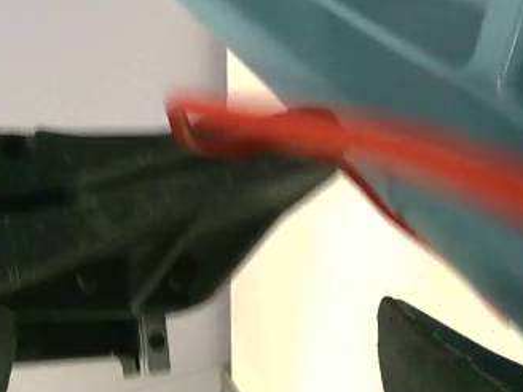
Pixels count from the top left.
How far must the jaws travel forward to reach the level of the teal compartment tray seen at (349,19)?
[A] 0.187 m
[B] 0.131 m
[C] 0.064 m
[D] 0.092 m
[B] 0.131 m
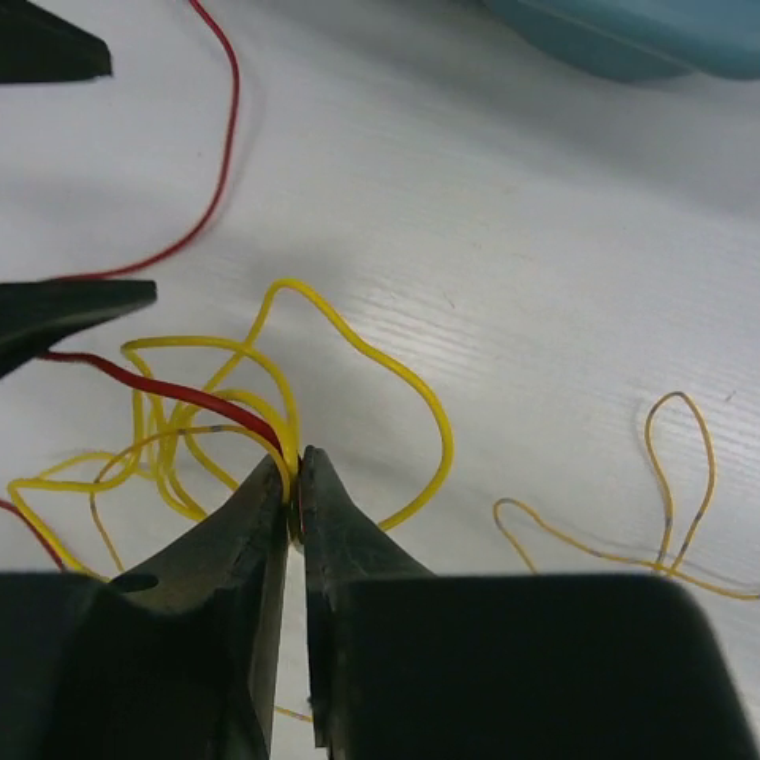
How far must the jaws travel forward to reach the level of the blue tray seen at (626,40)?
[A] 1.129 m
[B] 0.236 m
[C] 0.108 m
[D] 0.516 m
[C] 0.108 m
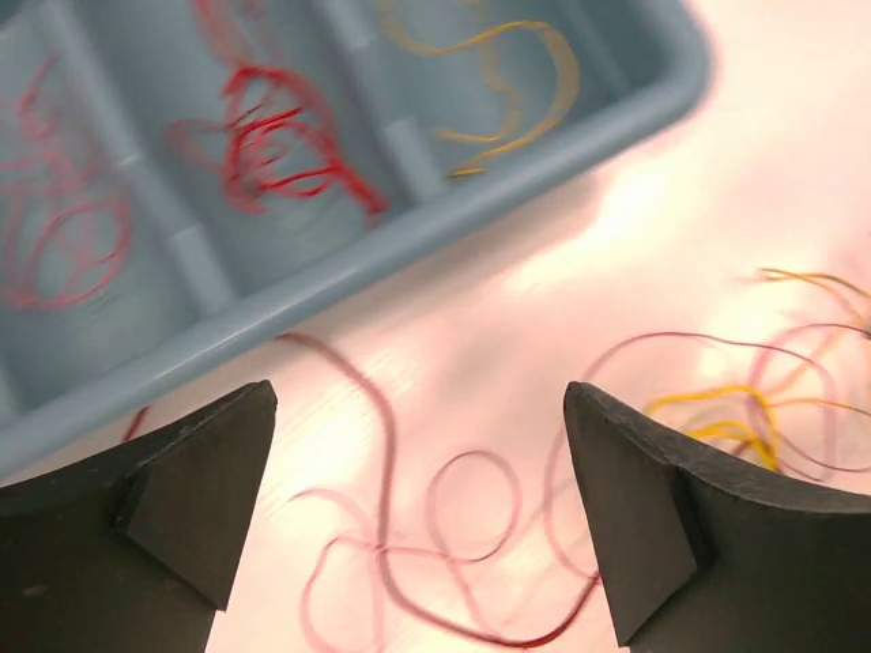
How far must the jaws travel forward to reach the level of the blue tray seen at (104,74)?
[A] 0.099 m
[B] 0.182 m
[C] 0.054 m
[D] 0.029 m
[B] 0.182 m
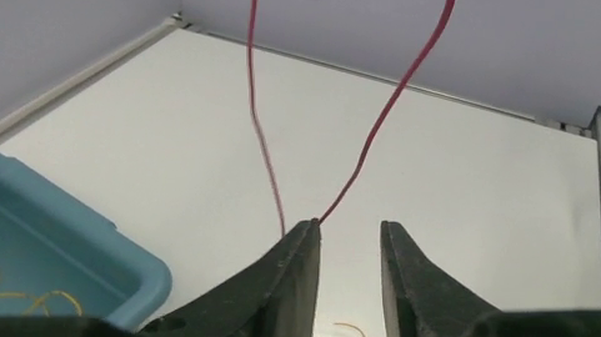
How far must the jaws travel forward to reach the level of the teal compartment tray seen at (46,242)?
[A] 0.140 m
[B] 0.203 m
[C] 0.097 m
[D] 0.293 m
[A] 0.140 m
